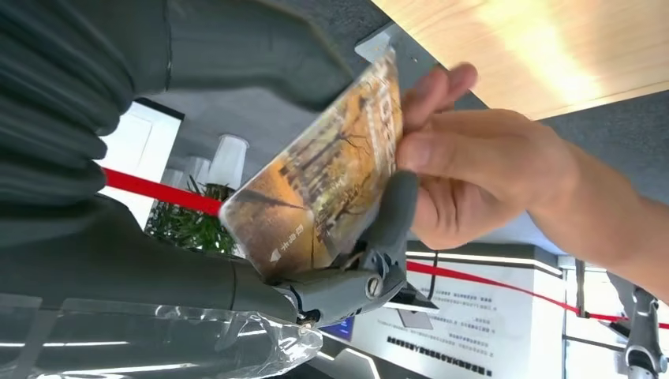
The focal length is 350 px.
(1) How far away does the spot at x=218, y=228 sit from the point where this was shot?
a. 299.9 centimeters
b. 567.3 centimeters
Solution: a
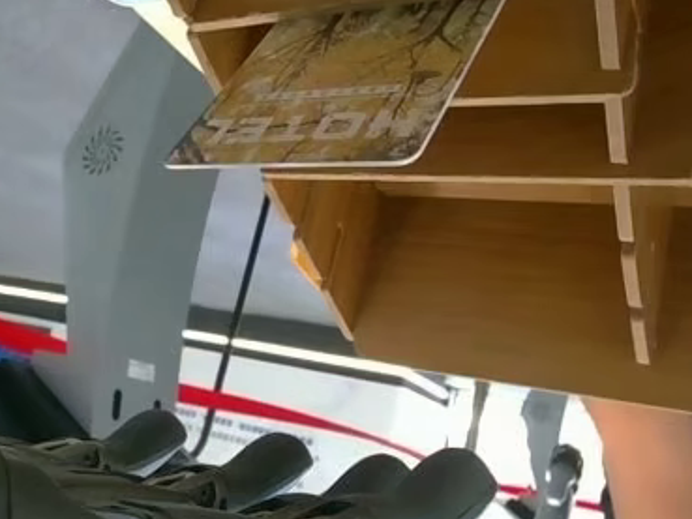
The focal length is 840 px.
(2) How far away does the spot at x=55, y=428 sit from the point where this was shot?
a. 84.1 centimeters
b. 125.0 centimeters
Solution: b
